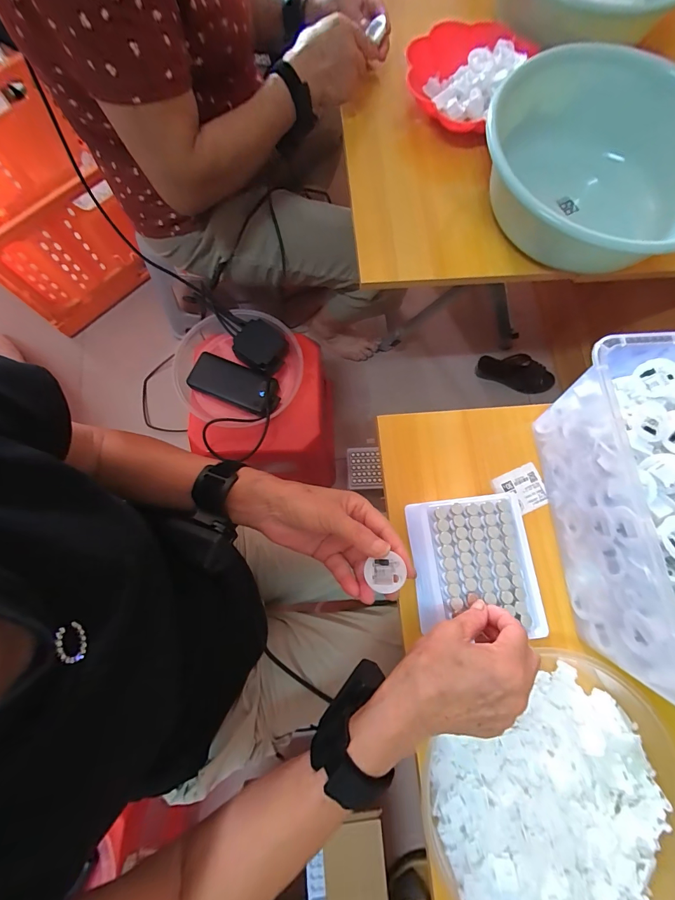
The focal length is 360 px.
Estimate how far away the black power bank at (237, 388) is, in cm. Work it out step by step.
Edge pixels: (192, 367), (278, 403)
True size ~ 16.8 cm
Size in pixels = sqrt((278 - 192)**2 + (403 - 367)**2) = 93 px
Distance from the camera = focal length * true size / size in pixels = 360 * 16.8 / 93 = 65.0 cm
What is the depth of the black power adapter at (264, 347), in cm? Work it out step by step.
Edge pixels: (237, 333), (283, 361)
True size ~ 10.1 cm
Size in pixels = sqrt((283 - 237)**2 + (361 - 333)**2) = 54 px
Distance from the camera = focal length * true size / size in pixels = 360 * 10.1 / 54 = 67.3 cm
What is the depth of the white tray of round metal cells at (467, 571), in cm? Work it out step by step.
Edge pixels: (426, 502), (426, 633)
True size ~ 12.2 cm
Size in pixels = 633 - 502 = 131 px
Distance from the camera = focal length * true size / size in pixels = 360 * 12.2 / 131 = 33.5 cm
